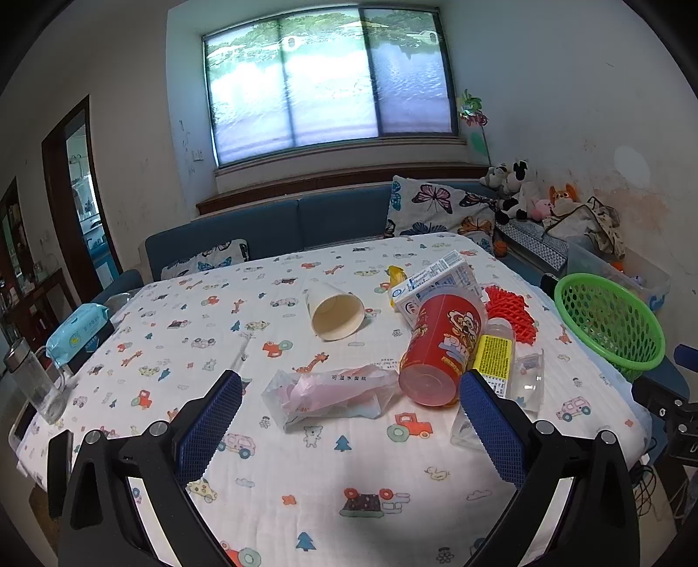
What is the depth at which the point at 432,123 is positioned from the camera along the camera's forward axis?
1822mm

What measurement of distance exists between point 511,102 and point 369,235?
1266 mm

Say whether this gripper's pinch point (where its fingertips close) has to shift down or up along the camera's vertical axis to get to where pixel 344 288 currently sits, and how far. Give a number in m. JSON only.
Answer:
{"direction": "up", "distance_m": 0.050}

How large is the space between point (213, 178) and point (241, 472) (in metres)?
2.199

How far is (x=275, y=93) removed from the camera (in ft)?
5.343

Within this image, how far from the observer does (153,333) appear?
44.2cm

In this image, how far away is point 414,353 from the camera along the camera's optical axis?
0.766ft

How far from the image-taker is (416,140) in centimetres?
182.3

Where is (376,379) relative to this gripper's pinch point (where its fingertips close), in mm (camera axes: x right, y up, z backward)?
(26, -41, -107)

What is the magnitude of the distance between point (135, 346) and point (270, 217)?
3.584ft

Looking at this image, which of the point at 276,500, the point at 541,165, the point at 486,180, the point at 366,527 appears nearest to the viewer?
the point at 366,527

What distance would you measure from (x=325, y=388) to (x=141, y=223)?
6.301ft

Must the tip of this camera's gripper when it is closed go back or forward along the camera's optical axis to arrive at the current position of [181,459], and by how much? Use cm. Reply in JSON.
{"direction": "back", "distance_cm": 7.5}

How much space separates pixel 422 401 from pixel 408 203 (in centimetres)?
118.7

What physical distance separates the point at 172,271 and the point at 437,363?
1503mm

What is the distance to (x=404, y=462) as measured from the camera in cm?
20.7

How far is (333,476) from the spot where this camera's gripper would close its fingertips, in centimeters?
14.6

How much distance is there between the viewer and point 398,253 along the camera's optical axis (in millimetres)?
618

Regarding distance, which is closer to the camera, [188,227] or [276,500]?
[276,500]

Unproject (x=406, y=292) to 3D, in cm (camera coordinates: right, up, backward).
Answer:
(7.4, 0.6, -33.6)

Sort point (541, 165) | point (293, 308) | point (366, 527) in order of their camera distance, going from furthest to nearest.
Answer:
point (541, 165) → point (293, 308) → point (366, 527)

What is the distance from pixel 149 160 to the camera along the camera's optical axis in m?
1.221

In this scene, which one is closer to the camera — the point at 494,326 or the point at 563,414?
the point at 563,414

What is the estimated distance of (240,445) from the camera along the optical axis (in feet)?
0.769

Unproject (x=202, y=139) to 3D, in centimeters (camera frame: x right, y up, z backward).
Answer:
(-112.5, 122.0, -159.2)

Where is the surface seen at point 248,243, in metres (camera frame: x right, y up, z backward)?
(-0.550, 0.297, -1.402)

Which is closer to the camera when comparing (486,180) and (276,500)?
(276,500)
